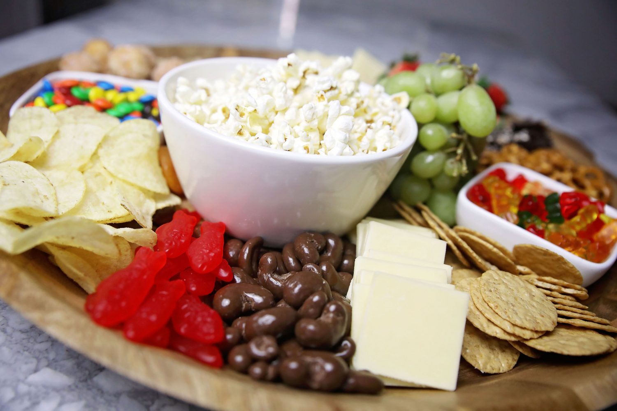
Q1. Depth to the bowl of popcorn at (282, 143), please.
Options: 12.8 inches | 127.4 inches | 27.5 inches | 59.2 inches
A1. 12.8 inches

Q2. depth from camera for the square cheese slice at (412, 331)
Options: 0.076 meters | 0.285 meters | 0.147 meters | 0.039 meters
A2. 0.285 meters

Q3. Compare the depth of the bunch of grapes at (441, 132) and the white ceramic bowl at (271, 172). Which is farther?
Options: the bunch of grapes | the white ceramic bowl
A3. the bunch of grapes

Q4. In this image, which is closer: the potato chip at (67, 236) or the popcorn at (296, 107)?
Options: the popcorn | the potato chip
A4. the potato chip

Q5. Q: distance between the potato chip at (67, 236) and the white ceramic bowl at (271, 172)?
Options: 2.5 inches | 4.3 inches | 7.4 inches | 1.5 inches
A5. 4.3 inches

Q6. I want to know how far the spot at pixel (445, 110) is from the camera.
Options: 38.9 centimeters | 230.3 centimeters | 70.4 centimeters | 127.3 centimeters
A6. 38.9 centimeters

